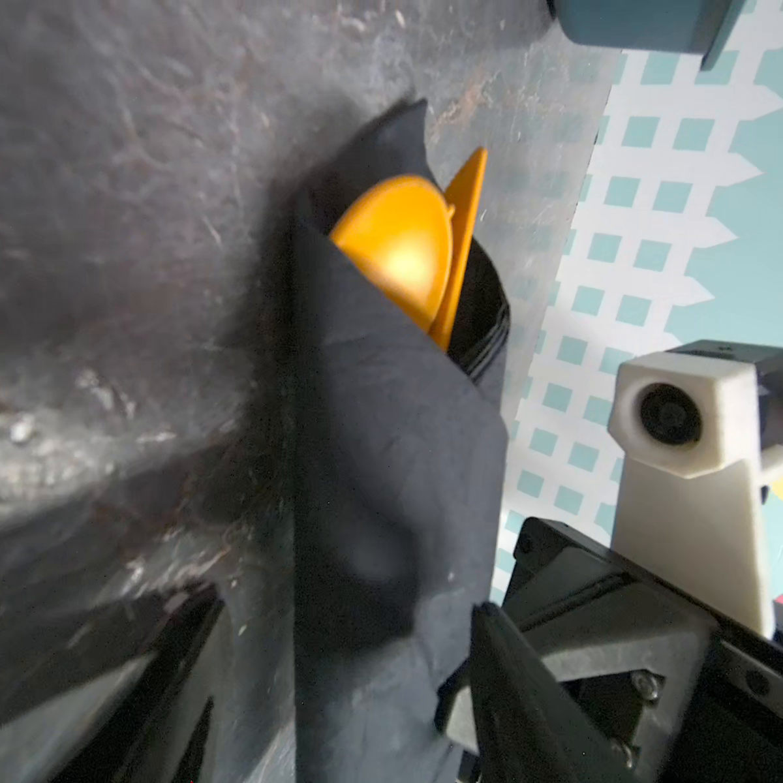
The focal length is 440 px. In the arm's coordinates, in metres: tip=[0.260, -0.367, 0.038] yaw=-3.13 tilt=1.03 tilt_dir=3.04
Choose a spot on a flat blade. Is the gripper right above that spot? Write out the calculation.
Flat blade: pixel (467, 203)
Going straight down, the gripper lands at: (249, 571)
Gap right in the picture ≈ 0.058 m
Gap up in the picture ≈ 0.072 m
Picture right, in the arm's axes = (cos(yaw), sin(yaw)) = (cos(-3.13), sin(-3.13)) = (-1.000, -0.012)
Picture up, in the arm's axes = (-sin(yaw), cos(yaw)) = (0.012, -1.000)
Move = gap right * picture right + gap up * picture up = 0.058 * (-1.000, -0.012) + 0.072 * (0.012, -1.000) = (-0.057, -0.073) m
Goal = tip + move = (0.260, -0.367) + (-0.057, -0.073) = (0.203, -0.440) m
Length of the move = sqrt((-0.057)^2 + (-0.073)^2) = 0.093 m
Lined up (within 0.02 m)? 0.093 >= 0.02, so no
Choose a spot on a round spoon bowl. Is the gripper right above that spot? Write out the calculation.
Round spoon bowl: pixel (395, 250)
Going straight down, the gripper lands at: (249, 571)
Gap right in the picture ≈ 0.030 m
Gap up in the picture ≈ 0.069 m
Picture right, in the arm's axes = (cos(yaw), sin(yaw)) = (cos(-3.13), sin(-3.13)) = (-1.000, -0.012)
Picture up, in the arm's axes = (-sin(yaw), cos(yaw)) = (0.012, -1.000)
Move = gap right * picture right + gap up * picture up = 0.030 * (-1.000, -0.012) + 0.069 * (0.012, -1.000) = (-0.029, -0.069) m
Goal = tip + move = (0.260, -0.367) + (-0.029, -0.069) = (0.231, -0.436) m
Length of the move = sqrt((-0.029)^2 + (-0.069)^2) = 0.075 m
Lined up (within 0.02 m)? 0.075 >= 0.02, so no
